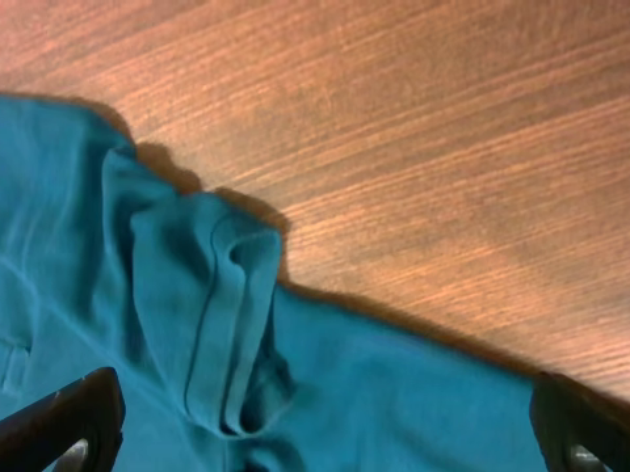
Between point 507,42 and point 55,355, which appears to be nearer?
point 507,42

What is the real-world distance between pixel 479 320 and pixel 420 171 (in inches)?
3.19

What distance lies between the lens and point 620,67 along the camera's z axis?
18.9cm

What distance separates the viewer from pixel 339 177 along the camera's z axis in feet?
0.74

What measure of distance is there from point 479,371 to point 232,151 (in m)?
0.18

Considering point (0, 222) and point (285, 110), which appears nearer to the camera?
point (285, 110)

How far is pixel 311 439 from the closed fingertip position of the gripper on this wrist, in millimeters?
158

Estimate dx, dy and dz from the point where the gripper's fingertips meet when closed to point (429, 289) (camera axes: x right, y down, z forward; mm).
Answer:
(54, -7, 121)

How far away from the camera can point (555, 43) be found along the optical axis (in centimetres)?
19.6

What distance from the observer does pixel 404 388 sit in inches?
8.60

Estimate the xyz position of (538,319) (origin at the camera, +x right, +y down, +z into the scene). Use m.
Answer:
(0.110, 0.041, 0.202)

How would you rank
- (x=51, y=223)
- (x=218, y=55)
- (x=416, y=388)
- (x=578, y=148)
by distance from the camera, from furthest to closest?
(x=51, y=223) → (x=218, y=55) → (x=416, y=388) → (x=578, y=148)

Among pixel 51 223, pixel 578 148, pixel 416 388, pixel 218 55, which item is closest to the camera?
pixel 578 148

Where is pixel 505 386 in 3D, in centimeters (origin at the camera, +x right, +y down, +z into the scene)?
(9.4, 7.4, 20.4)

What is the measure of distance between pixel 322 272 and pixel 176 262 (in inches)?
3.05

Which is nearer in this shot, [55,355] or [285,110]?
[285,110]

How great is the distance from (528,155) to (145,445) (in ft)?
0.89

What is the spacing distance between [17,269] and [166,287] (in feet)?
0.39

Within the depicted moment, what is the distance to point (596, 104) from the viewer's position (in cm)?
19.2

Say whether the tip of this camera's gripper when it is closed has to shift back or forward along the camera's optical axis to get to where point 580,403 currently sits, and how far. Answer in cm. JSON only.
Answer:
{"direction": "back", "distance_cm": 2.0}

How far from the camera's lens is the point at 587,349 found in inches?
7.74

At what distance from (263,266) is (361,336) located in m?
0.06

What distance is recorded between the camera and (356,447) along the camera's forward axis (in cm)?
22.6

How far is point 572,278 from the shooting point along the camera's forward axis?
7.77 inches

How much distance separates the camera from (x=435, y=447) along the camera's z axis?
0.706 ft

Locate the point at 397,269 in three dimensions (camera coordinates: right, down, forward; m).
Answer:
(0.043, 0.017, 0.220)

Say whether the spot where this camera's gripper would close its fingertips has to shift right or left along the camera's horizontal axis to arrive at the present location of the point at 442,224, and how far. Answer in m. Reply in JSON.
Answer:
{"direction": "right", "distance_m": 0.060}
